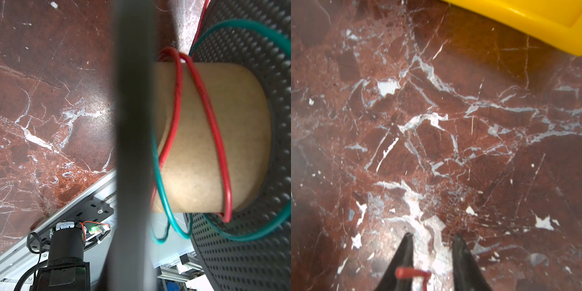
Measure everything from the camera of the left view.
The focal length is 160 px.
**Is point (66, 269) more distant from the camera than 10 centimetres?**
Yes

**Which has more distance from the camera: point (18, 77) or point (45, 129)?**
Point (45, 129)

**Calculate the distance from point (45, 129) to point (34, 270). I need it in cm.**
~16.6 centimetres

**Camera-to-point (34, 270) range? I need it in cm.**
~6.6 centimetres

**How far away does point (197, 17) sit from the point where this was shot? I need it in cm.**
~16.9 centimetres

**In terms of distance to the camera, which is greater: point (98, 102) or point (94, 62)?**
Point (98, 102)

